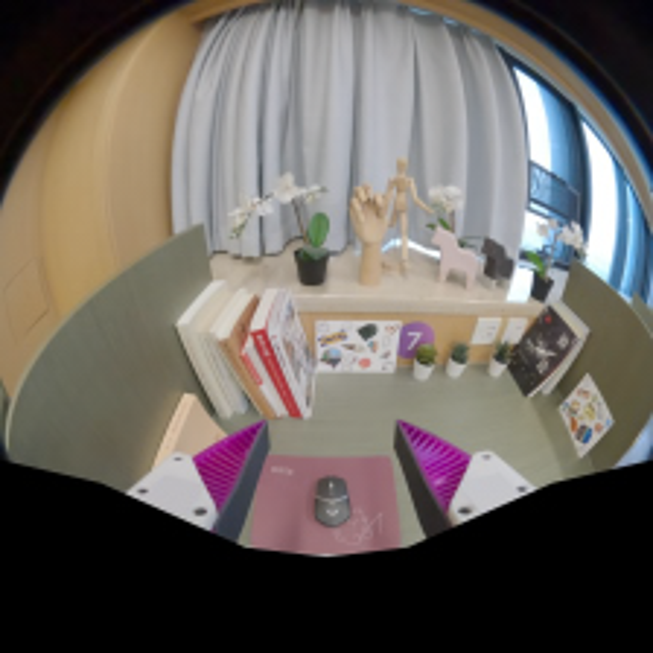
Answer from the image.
What would a ruler say the sticker sheet seen at column 351, row 348 is, lengthwise? Use centimeters. Tell me briefly. Answer: It comes to about 21.1 cm.
So how far is the sticker sheet seen at column 351, row 348 from the grey computer mouse seen at column 330, row 497? Use centimeters. Tell me briefly. Answer: I get 37.4 cm.
Along the viewing direction, how far away is the grey computer mouse seen at column 330, row 497? Use centimeters. Tell me briefly. Answer: The grey computer mouse seen at column 330, row 497 sits about 36.2 cm away.
